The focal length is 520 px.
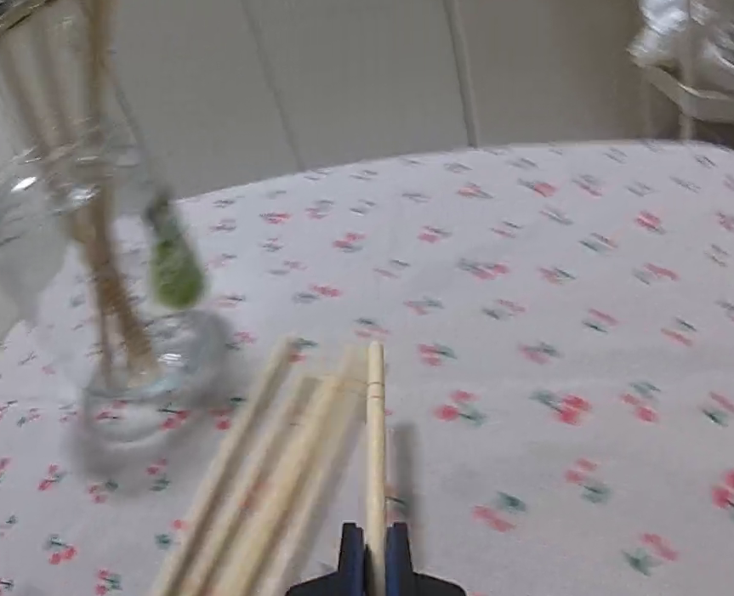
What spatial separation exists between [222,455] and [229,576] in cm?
5.0

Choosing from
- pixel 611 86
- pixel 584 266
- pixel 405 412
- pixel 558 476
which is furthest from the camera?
pixel 611 86

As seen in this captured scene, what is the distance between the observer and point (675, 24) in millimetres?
589

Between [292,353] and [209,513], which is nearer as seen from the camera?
[209,513]

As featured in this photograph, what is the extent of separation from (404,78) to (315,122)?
0.701ft

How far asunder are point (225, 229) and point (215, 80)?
860 millimetres

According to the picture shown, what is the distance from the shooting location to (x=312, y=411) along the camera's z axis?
19.6 cm

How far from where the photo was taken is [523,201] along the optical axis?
276 millimetres

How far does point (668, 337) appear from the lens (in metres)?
0.182

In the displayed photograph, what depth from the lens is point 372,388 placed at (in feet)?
0.549

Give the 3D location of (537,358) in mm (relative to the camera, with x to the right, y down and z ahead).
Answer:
(64, 21, 190)

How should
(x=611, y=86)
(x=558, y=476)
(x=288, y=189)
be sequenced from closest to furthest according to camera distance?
(x=558, y=476) → (x=288, y=189) → (x=611, y=86)

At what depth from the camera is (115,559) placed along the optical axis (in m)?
0.160

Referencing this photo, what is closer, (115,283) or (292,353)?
(115,283)

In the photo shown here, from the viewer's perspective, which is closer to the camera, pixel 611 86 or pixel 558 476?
pixel 558 476

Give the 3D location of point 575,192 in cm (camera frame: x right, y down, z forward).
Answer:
(11.4, -6.3, 27.2)

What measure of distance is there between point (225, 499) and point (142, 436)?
0.197ft

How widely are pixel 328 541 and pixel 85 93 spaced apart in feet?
0.618

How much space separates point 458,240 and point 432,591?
19.7 cm

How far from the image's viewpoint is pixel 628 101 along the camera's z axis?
875mm

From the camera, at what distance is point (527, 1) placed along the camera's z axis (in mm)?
808

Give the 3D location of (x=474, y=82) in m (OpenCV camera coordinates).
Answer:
(0.201, -0.429, 0.951)

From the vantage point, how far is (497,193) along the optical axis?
28.7cm
